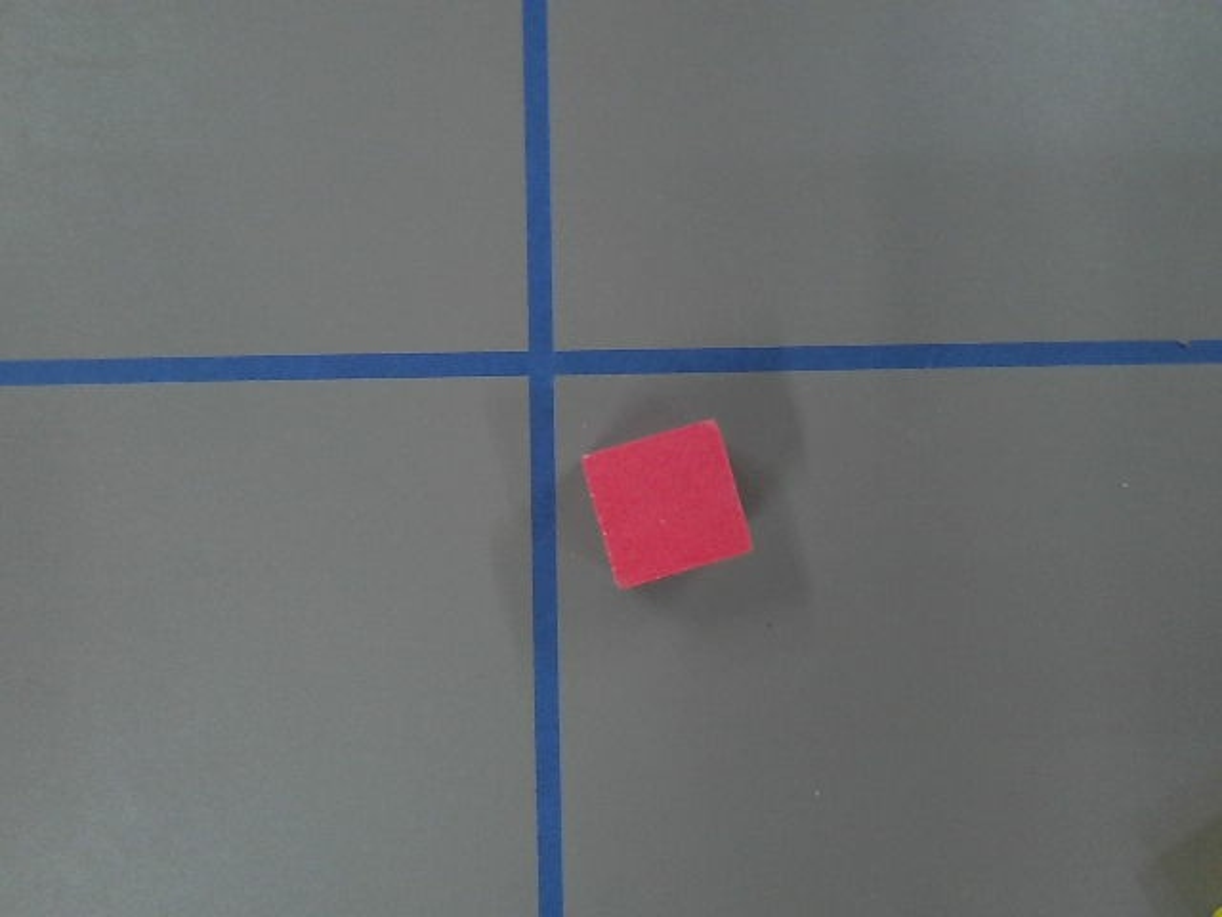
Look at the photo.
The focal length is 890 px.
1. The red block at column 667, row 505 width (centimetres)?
5.0
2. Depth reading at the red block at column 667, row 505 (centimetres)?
30.8
